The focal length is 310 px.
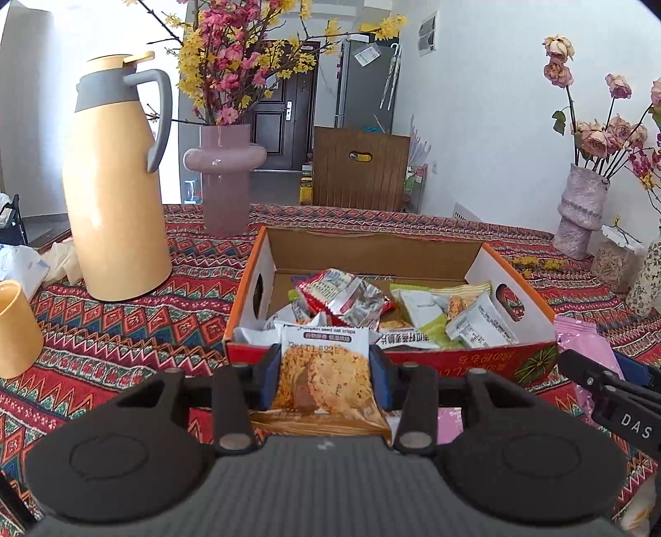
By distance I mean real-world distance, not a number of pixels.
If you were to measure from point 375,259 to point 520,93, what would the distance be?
3.860 feet

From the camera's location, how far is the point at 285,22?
10.125 feet

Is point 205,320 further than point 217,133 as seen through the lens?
No

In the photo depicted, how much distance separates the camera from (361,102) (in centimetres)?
271.8

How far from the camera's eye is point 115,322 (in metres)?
0.305

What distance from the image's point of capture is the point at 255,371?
0.340ft

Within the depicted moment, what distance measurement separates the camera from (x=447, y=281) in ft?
1.490

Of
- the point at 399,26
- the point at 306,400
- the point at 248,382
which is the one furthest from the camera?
the point at 399,26

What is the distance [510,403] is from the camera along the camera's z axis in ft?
0.250

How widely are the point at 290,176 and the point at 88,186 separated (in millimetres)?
4155

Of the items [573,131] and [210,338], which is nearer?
[210,338]

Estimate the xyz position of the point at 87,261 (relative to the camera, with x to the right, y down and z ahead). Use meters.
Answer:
(-0.306, -0.018, 0.308)

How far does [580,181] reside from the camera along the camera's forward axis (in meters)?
0.548

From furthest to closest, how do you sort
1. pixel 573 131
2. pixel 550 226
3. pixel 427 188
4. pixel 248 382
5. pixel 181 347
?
pixel 427 188, pixel 550 226, pixel 573 131, pixel 181 347, pixel 248 382

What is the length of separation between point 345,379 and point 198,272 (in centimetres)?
35.8

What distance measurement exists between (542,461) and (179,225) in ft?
2.126

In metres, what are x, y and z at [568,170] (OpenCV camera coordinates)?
(0.824, -0.356, 0.764)

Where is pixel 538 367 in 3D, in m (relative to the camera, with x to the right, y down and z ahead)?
(0.213, 0.092, 0.247)

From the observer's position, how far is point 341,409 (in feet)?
0.387

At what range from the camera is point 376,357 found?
0.124 meters

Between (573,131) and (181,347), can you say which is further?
(573,131)

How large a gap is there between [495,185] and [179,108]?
2.567 meters

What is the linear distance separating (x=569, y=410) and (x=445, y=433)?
0.609ft
